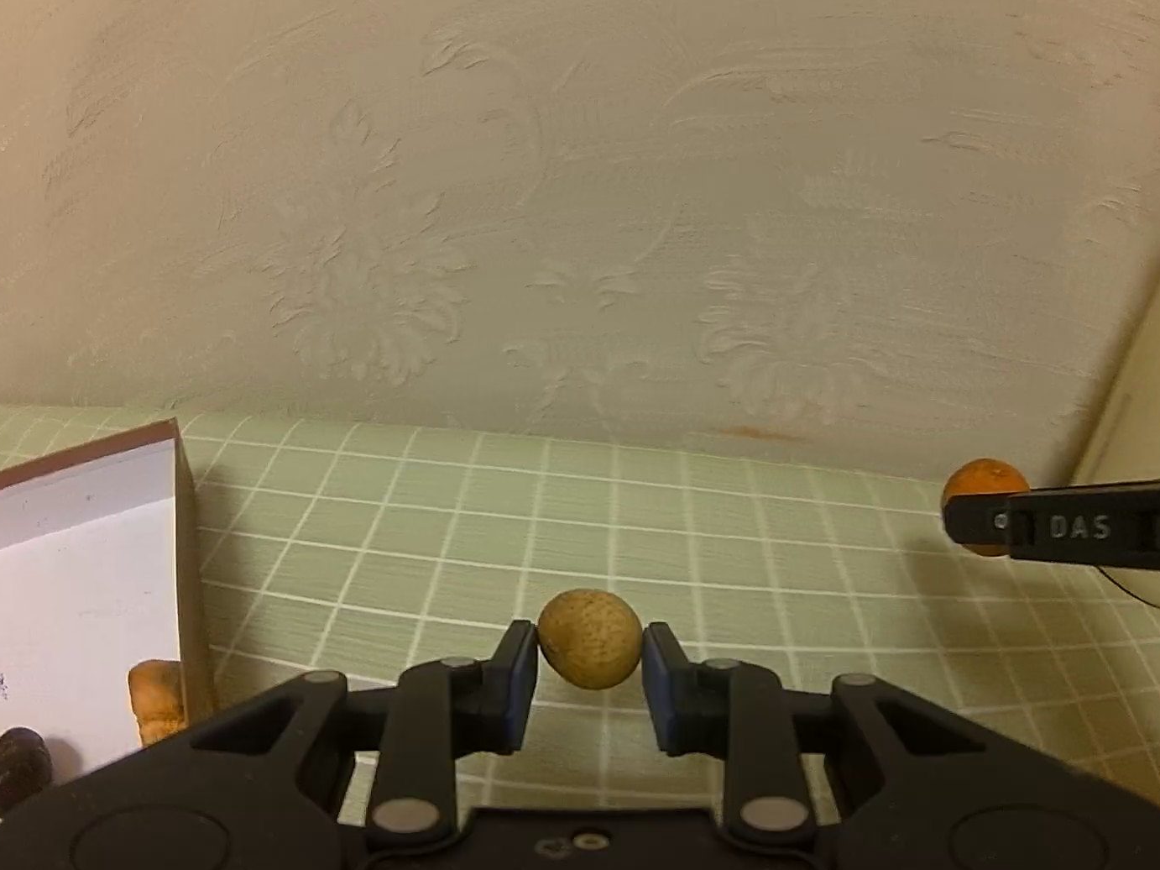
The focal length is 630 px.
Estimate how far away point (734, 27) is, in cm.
24.7
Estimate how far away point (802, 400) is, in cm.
36.8
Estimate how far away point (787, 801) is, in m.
0.063
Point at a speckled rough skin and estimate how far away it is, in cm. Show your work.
Location: (589, 638)
Opposite edges: (590, 589), (590, 689)
Size in pixels = 689 - 589 = 100 px
Actual size ≈ 2.5 cm
Depth = focal length × actual size / size in pixels = 630 × 2.5 / 100 = 15.8 cm
